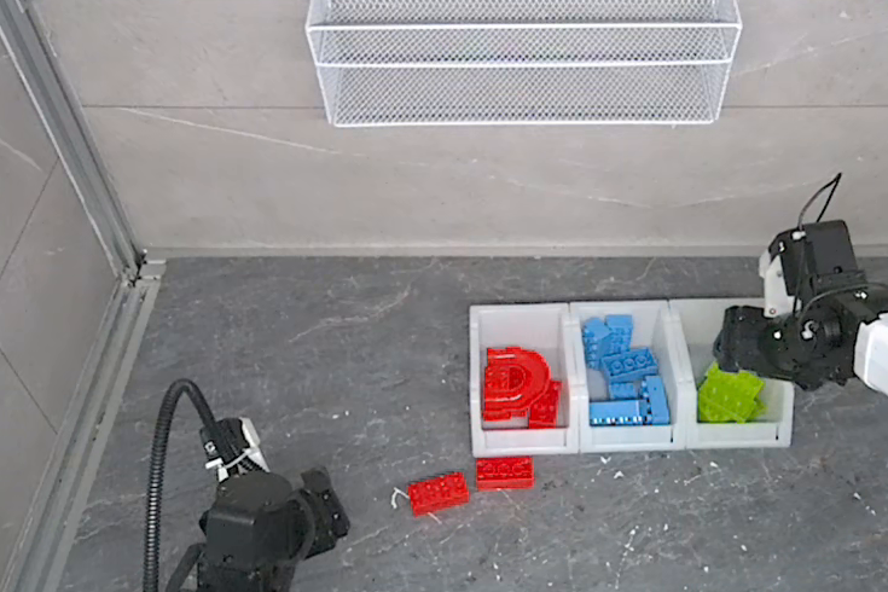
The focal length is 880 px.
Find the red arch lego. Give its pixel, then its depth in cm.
(518, 384), 103.5 cm
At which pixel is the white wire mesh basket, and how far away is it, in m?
(456, 33), 0.925 m
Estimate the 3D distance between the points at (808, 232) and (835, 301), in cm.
8.7
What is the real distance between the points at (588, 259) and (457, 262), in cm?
18.4
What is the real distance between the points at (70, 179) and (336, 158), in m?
0.336
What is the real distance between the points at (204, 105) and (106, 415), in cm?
40.0
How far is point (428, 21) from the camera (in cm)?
93.9
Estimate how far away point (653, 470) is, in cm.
101.9
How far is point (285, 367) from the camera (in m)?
1.114
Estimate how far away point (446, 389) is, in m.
1.095
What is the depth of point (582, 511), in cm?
98.3
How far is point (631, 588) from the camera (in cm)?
92.5
